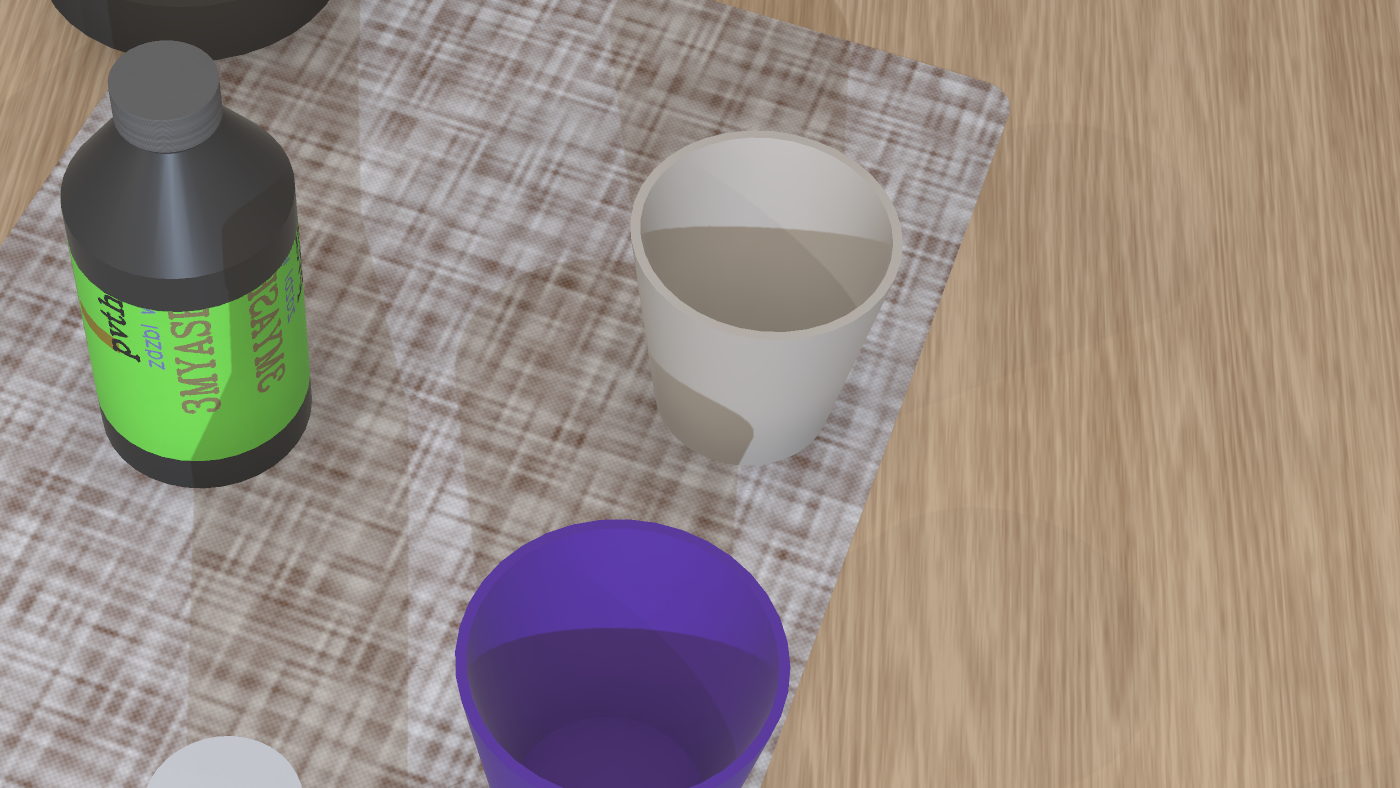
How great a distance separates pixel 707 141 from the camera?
781 mm

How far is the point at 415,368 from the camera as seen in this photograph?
2.698 ft

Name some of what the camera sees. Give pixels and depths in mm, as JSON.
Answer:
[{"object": "bottle", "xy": [188, 275], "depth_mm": 705}]

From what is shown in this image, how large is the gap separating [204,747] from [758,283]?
381 mm

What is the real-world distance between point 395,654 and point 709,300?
161 millimetres

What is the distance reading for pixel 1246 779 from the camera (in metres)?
0.755

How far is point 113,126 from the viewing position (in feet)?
2.307

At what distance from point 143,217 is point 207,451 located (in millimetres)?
99

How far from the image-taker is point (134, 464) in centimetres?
78.8

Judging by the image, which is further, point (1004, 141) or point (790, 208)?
point (1004, 141)

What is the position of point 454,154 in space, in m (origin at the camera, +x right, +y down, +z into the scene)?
(-0.086, -0.084, 0.879)

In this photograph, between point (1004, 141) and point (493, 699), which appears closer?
point (493, 699)

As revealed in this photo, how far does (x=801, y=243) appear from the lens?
2.655ft

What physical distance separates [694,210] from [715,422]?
0.068 meters

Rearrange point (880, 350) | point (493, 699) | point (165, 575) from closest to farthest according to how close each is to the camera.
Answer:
point (493, 699) < point (165, 575) < point (880, 350)

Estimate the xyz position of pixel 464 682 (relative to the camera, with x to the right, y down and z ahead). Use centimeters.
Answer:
(-6.1, 7.5, 65.6)

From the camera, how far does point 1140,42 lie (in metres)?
0.939

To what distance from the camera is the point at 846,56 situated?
0.922 meters
